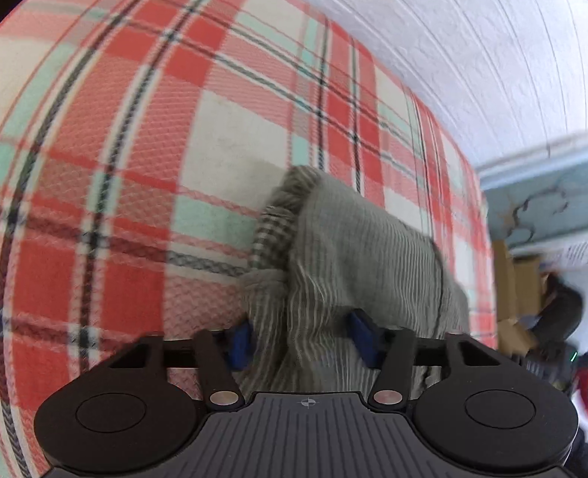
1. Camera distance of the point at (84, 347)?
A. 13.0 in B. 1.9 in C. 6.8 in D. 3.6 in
D. 3.6 in
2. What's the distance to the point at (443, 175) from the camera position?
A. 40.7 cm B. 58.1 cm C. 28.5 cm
A. 40.7 cm
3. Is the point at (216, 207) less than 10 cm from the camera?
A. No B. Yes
A. No
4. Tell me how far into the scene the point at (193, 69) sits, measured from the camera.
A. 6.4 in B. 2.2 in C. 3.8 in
A. 6.4 in
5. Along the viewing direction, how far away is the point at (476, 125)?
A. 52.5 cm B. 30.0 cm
A. 52.5 cm
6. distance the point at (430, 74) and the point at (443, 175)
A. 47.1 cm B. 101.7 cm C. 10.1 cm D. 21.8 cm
D. 21.8 cm
